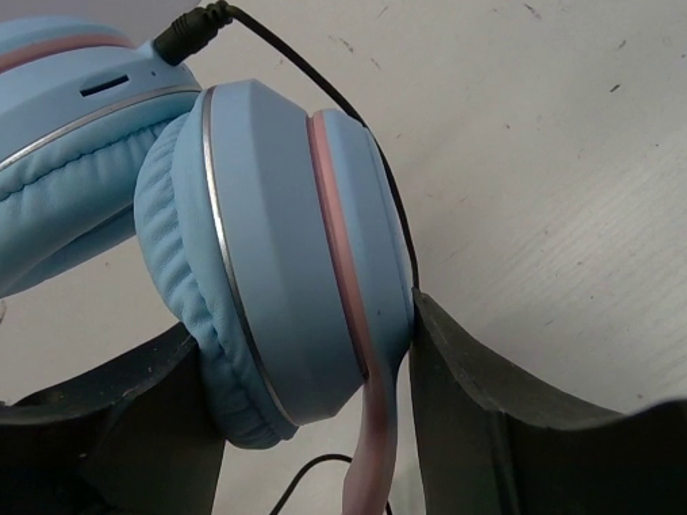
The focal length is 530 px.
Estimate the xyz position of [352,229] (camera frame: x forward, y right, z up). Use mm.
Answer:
(108, 2, 6)

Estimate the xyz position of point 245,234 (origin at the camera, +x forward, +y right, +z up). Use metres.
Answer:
(0.100, -0.018, 0.004)

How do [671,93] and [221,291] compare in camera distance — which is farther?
[671,93]

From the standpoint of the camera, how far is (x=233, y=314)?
4.03 inches

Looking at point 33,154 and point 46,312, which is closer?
point 33,154

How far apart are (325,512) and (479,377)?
0.758ft

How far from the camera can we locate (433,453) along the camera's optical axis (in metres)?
0.099

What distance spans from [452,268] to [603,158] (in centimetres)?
8.6

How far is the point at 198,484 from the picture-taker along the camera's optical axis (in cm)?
9.9

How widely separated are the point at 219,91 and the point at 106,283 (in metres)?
0.450

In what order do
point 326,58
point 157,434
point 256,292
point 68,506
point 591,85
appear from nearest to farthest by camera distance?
1. point 68,506
2. point 157,434
3. point 256,292
4. point 591,85
5. point 326,58

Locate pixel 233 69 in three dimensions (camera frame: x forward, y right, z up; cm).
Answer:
(45.5, -9.5, 16.3)

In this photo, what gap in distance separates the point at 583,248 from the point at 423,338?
5.80 inches

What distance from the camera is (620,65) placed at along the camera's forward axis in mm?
238

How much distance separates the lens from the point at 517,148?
0.859ft

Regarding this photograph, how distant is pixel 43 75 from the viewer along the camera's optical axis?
11.7 cm

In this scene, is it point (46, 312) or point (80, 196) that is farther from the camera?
point (46, 312)

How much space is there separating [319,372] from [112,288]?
17.51 inches

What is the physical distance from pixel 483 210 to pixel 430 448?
0.182 meters

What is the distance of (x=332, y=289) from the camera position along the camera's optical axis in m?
0.106

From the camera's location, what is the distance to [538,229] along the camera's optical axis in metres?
0.245

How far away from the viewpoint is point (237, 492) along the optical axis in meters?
0.330

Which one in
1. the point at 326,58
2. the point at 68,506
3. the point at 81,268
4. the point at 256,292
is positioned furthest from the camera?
the point at 81,268
